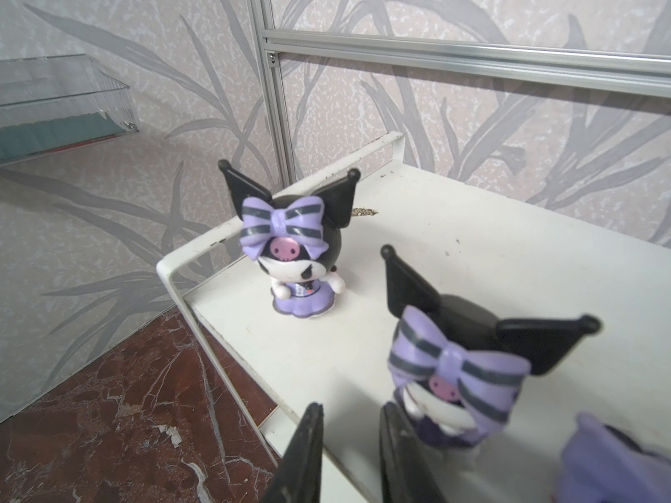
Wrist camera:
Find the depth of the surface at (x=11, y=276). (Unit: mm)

448

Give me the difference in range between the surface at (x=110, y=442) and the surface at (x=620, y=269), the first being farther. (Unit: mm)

271

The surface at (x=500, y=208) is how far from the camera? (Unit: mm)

194

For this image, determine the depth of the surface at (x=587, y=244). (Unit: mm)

162

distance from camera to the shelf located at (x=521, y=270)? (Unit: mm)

150

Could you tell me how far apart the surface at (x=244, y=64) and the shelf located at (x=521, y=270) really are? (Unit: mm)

637

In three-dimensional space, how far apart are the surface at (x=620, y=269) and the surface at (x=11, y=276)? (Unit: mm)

707

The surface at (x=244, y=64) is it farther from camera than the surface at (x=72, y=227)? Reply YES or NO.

YES.

